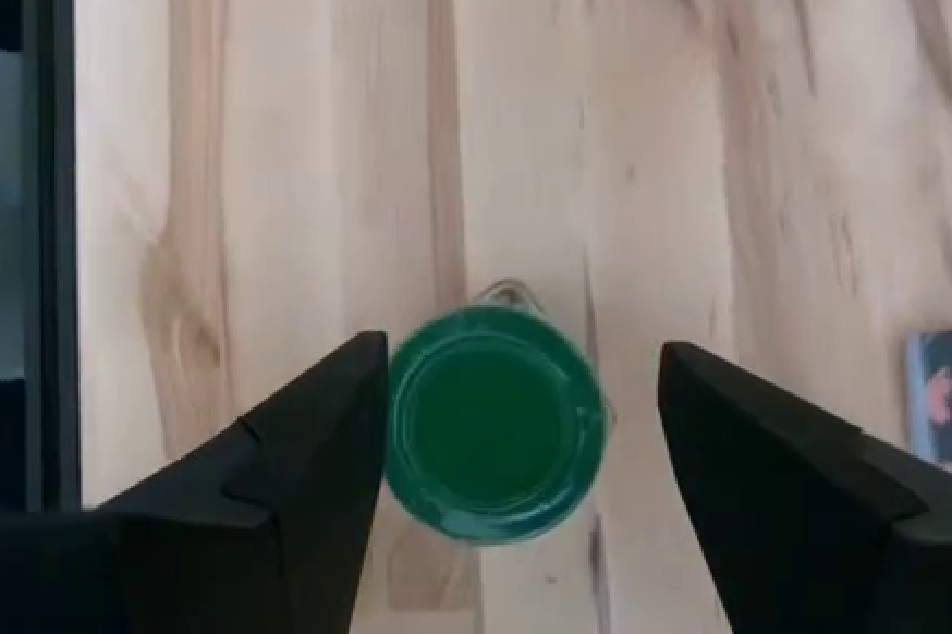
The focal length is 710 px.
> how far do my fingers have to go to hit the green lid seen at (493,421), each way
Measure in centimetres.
0 left, 2 down, 2 forward
